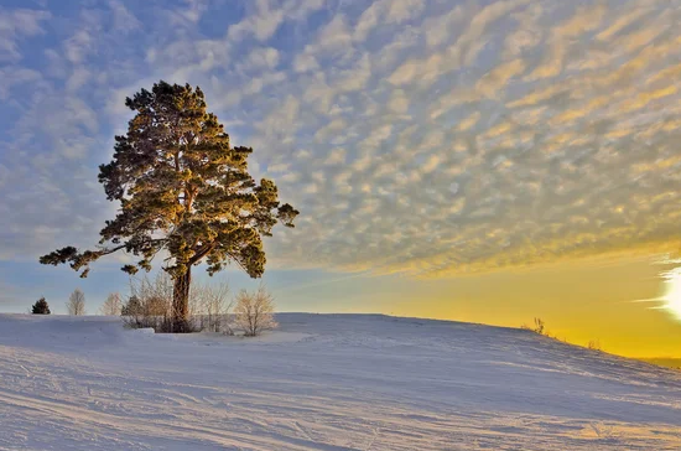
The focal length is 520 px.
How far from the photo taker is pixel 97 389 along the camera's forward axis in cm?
806

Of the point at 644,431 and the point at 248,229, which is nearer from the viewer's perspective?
the point at 644,431

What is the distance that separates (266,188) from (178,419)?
17.0m

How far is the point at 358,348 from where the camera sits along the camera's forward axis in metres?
14.8

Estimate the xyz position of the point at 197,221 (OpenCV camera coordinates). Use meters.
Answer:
(-5.42, -0.17, 19.71)

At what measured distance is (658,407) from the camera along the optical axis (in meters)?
9.37

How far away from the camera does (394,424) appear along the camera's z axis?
7079mm

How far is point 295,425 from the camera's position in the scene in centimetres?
669

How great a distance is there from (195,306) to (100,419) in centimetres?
1390

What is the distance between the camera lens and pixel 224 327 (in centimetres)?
1900

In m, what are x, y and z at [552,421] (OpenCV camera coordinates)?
(3.16, 2.92, 7.80)

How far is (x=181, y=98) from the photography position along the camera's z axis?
2186 cm

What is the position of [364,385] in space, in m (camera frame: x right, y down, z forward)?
(0.45, 2.98, 9.72)

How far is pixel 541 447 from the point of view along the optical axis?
20.9 feet

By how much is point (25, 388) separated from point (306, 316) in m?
16.5

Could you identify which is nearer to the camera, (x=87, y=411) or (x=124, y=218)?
(x=87, y=411)

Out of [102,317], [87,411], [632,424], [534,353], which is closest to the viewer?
[87,411]

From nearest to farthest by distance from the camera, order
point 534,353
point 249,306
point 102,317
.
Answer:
point 534,353 → point 249,306 → point 102,317

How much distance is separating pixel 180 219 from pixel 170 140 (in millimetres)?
3360

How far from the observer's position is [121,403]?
7311 mm

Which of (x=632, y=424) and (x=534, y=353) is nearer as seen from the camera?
(x=632, y=424)

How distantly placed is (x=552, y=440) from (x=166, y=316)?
15.0 metres

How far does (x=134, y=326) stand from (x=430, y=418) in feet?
45.0
